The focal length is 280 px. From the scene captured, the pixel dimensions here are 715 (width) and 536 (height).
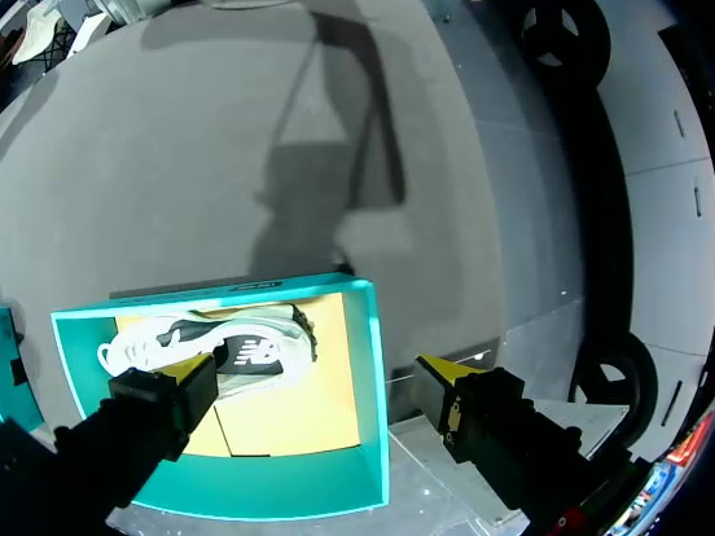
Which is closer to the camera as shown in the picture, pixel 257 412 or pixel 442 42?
pixel 257 412

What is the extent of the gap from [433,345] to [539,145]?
5.826ft

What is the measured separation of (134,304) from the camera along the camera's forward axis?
0.685 ft

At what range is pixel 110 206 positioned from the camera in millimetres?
290

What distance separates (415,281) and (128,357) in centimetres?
40.9

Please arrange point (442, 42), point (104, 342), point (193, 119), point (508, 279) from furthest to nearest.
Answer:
point (508, 279)
point (442, 42)
point (193, 119)
point (104, 342)

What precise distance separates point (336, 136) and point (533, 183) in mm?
1574

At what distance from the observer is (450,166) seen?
0.410 metres

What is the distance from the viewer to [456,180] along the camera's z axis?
413mm

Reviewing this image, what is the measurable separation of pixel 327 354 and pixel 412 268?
0.566ft

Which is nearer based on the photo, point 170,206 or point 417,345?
point 170,206

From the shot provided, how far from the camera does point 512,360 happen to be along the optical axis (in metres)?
1.420

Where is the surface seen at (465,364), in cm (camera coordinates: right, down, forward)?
(18.9, 16.5, 42.7)

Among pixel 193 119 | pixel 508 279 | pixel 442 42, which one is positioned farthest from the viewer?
pixel 508 279

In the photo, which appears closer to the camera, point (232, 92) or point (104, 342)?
point (104, 342)

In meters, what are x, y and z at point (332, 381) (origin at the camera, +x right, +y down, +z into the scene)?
(-0.033, 0.163, 0.371)

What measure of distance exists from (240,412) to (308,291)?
0.261 meters

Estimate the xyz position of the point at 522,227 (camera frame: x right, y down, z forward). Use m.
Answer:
(0.976, -0.228, 1.389)

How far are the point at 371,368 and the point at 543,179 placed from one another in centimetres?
180.7

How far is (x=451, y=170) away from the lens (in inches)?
16.15

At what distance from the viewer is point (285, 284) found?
0.911 feet

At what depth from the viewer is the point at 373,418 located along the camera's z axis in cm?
27.0

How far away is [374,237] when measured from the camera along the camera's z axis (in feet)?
1.256
